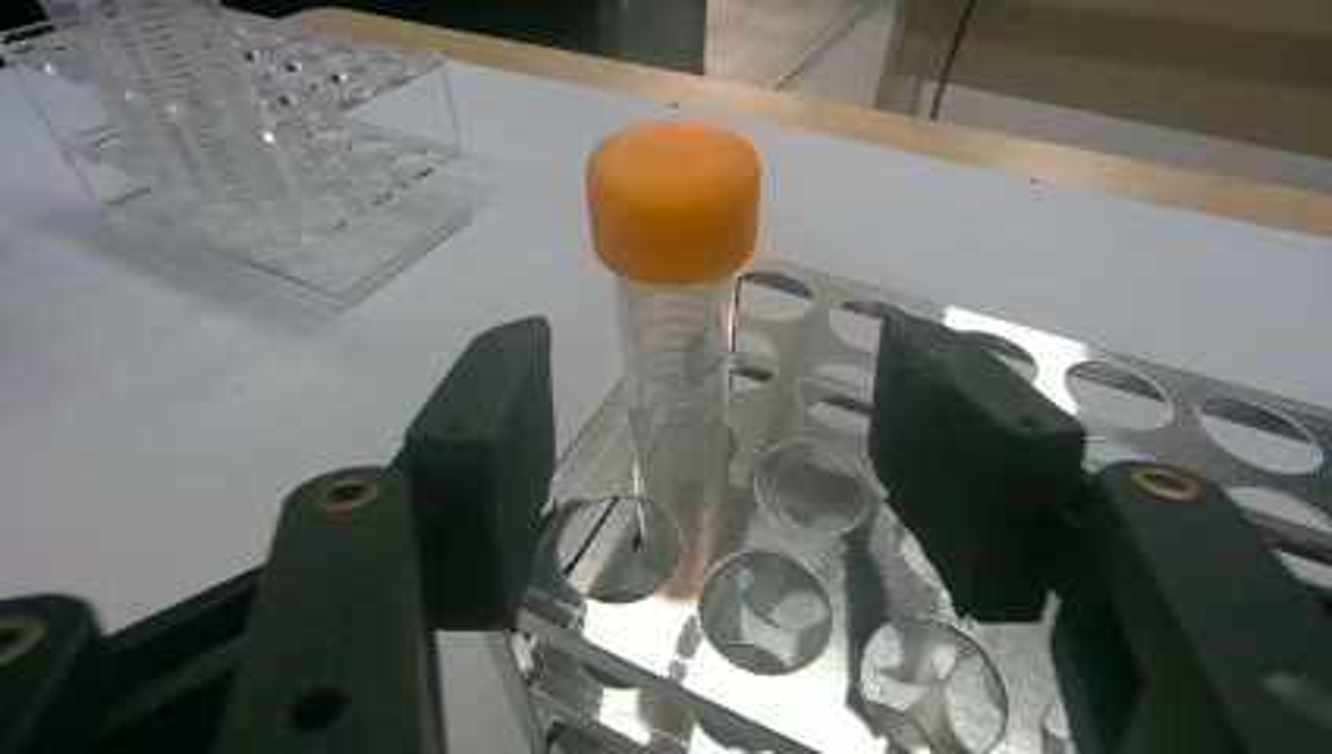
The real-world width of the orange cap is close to 2.0 centimeters.
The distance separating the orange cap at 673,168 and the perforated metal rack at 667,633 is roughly 6.3 centimeters.
